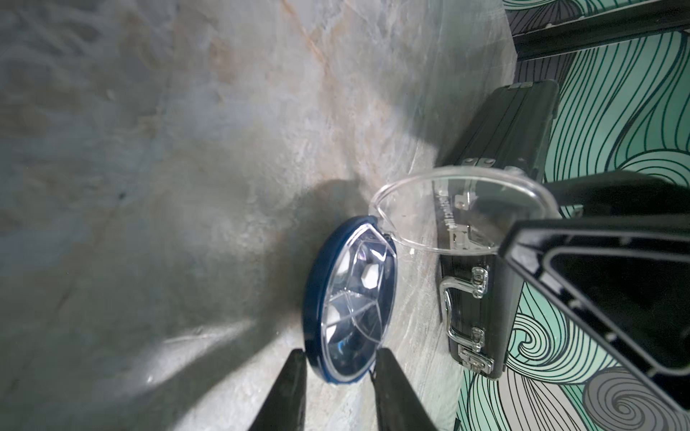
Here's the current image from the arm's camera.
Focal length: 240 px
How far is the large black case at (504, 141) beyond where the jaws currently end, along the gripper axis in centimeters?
15.2
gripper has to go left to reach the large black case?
no
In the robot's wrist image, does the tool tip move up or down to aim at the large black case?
up
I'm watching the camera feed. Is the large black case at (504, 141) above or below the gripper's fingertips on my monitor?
above
